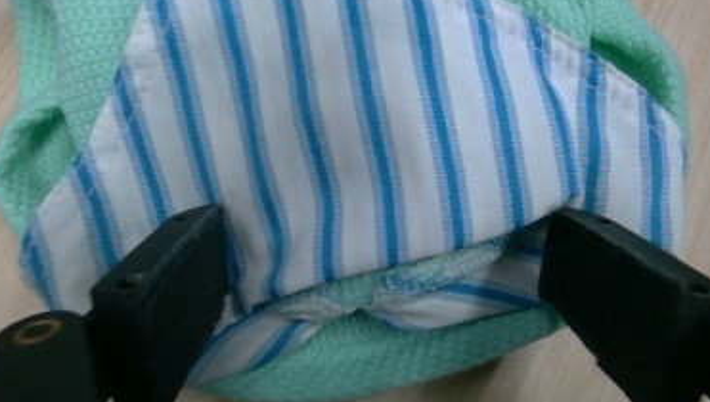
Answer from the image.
Input: Please tell me the depth of the folded cloth at x=374, y=146 as seen from the camera. Roughly is fine.
Output: The distance from the camera to the folded cloth at x=374, y=146 comes out to 0.08 m.
Input: Find the depth of the point at x=92, y=102. Roughly is fine.
Output: In this image, the depth of the point at x=92, y=102 is roughly 0.09 m.
Input: What is the distance between the point at x=104, y=209 and the folded cloth at x=374, y=146, measured point to point? Roughly is fine.
Output: The segment joining the point at x=104, y=209 and the folded cloth at x=374, y=146 has a length of 0.06 m.
Input: how far apart the point at x=529, y=104 and the point at x=92, y=102
Roughly is fine.
Output: Going straight from the point at x=529, y=104 to the point at x=92, y=102 covers 0.10 m.
Input: In three-dimensional space, how far apart are the point at x=330, y=123 and the point at x=155, y=301? Roughly is fine.
Output: A straight line from the point at x=330, y=123 to the point at x=155, y=301 would be 0.05 m long.
Input: Depth to the point at x=330, y=123, please. Roughly is fine.
Output: From the lens, the point at x=330, y=123 is about 0.09 m away.
Input: Check whether the point at x=56, y=201 lies at a greater depth than the point at x=155, y=301.
Output: yes
